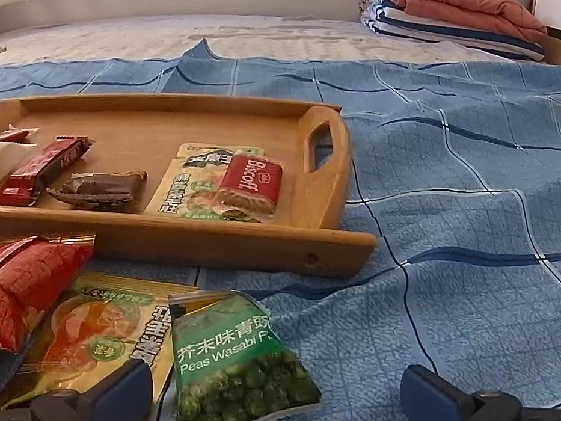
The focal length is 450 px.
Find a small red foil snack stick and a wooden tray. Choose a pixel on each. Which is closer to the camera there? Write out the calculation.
Small red foil snack stick: at (252, 180), depth ≈ 27.6 cm
Wooden tray: at (135, 132), depth ≈ 37.3 cm
Depths: 27.6 < 37.3
Closer to the camera: small red foil snack stick
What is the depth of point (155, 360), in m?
0.171
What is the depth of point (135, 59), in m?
0.728
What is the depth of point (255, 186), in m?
0.272
